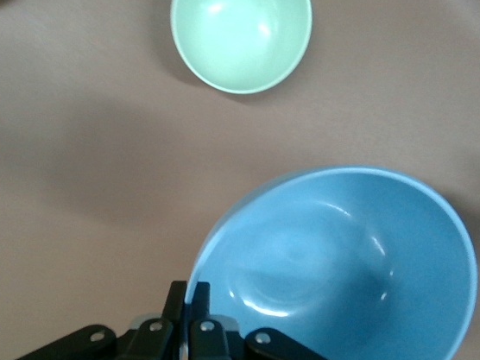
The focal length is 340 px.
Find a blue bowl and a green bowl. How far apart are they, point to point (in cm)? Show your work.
Blue bowl: pixel (350, 260), depth: about 19.4 cm
Green bowl: pixel (241, 28), depth: about 36.2 cm
Gap in the image plane: about 22.1 cm
Depth gap = 36.2 - 19.4 = 16.8 cm
Distance = sqrt(gap in the image plane^2 + depth gap^2) = sqrt(22.1^2 + 16.8^2) = 27.8 cm
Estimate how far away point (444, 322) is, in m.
0.16
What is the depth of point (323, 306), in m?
0.20
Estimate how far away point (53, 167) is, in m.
0.39
